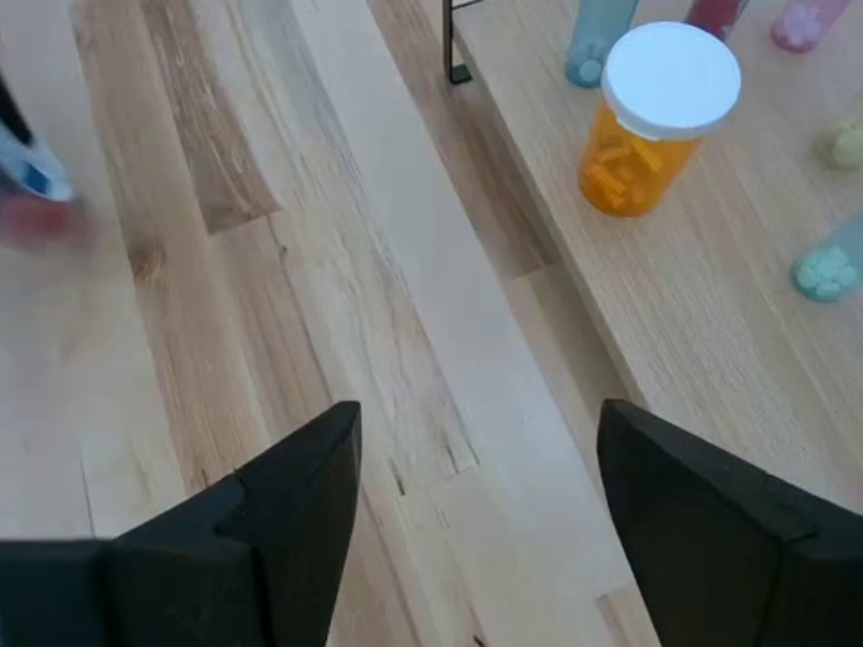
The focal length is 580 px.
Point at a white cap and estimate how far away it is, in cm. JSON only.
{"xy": [669, 83], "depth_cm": 19.6}
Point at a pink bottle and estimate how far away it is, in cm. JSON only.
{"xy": [799, 38], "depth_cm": 27.3}
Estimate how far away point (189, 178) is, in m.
0.323
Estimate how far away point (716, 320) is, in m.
0.237
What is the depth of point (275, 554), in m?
0.064
